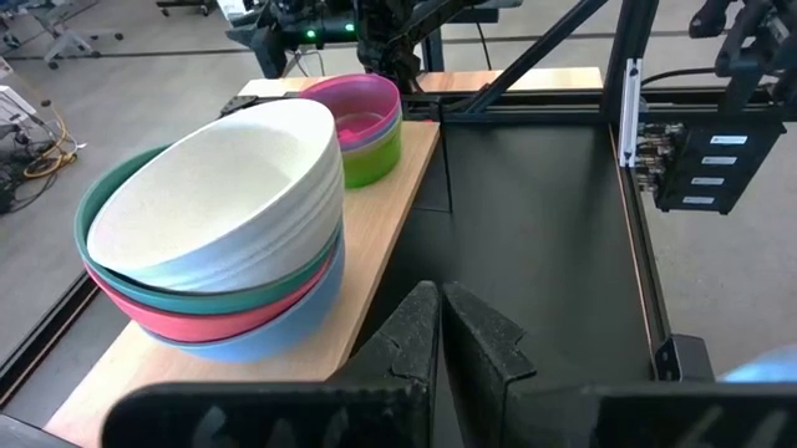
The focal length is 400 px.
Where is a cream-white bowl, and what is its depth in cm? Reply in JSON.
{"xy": [162, 224], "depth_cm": 23.4}
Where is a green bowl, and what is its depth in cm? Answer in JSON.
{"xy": [369, 161], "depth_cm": 37.7}
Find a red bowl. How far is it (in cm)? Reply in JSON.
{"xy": [181, 327], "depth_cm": 20.7}
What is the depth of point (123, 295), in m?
0.197
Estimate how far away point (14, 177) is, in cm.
242.4
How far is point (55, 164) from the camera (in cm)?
250.4
